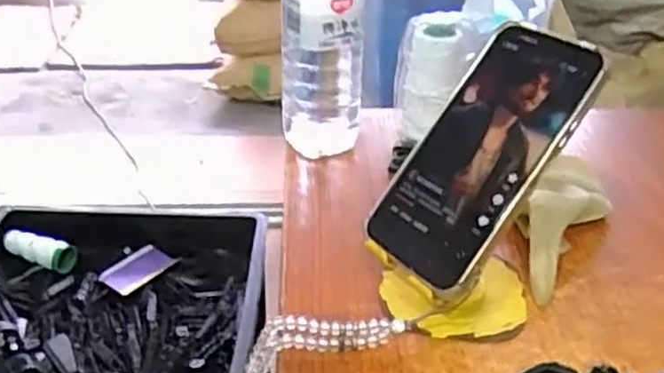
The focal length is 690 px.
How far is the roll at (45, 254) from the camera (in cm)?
101.7
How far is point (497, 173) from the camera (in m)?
0.414
